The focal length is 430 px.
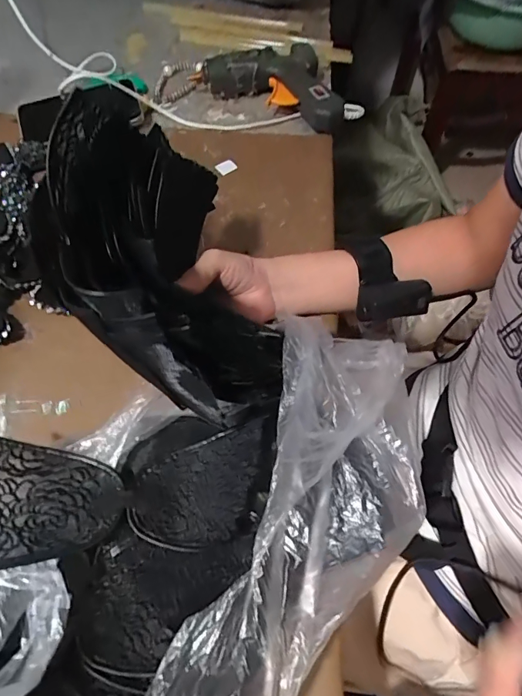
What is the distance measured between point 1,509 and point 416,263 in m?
0.409

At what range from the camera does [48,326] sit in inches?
17.13

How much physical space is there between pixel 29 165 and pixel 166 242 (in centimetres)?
31.5

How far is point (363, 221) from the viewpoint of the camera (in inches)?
44.97

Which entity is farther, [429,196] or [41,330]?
[429,196]

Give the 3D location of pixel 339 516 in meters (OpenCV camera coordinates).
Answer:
(0.053, 0.114, 0.290)

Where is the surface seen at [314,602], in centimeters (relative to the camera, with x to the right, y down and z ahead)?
(3.3, 15.5, 26.2)

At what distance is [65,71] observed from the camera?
2.064ft

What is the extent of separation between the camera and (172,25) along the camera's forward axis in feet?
2.164

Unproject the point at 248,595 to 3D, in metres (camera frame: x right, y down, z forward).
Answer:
(-0.007, 0.137, 0.237)

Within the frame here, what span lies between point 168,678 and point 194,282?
0.825 ft

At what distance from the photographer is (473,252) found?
0.413m

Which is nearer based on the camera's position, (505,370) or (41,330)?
(505,370)

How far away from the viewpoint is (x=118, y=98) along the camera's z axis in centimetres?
55.0

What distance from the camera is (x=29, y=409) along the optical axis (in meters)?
0.394

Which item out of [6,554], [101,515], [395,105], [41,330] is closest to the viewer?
[6,554]

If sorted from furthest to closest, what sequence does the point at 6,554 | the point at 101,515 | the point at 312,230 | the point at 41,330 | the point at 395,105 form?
the point at 395,105, the point at 312,230, the point at 41,330, the point at 101,515, the point at 6,554

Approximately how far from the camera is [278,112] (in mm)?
575

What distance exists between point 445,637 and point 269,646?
0.249 meters

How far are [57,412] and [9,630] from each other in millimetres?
176

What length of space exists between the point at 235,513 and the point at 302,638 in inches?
3.39

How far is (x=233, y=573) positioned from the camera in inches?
11.56
